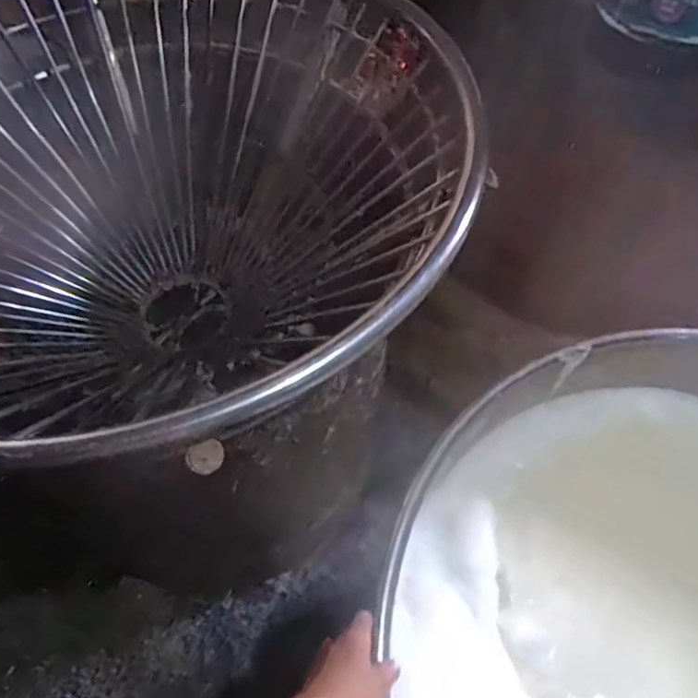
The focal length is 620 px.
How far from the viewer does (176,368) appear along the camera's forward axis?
101.6cm

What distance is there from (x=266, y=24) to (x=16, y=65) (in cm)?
40.9

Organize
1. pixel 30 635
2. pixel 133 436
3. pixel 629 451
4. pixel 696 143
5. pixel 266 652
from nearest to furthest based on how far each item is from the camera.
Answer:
pixel 133 436, pixel 30 635, pixel 629 451, pixel 696 143, pixel 266 652

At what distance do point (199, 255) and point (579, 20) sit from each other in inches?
32.04

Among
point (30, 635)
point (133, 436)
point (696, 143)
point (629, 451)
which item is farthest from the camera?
point (696, 143)

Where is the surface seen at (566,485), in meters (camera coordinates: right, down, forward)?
(0.285, 0.177, 0.834)

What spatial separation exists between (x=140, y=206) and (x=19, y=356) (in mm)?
372

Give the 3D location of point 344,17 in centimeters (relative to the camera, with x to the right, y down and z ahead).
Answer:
(-0.9, -51.7, 92.9)

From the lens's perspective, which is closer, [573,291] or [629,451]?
[629,451]

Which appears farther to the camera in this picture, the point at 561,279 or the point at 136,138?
the point at 561,279

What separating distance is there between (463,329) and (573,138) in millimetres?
490

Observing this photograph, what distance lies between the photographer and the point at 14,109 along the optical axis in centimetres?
96.9

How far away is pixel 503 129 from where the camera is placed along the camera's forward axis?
1257 mm

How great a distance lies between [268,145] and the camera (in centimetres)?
103.0

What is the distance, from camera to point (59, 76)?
0.981 m

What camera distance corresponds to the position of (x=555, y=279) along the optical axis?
1.390 metres

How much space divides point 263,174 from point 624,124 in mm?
717

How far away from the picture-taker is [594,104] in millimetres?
1190

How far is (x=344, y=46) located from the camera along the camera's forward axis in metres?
0.939

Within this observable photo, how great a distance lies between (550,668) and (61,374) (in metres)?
0.708

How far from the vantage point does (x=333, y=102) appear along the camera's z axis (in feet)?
3.127

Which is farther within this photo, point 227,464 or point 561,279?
point 561,279

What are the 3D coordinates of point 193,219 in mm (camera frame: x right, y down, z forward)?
(-280, -233, 1079)
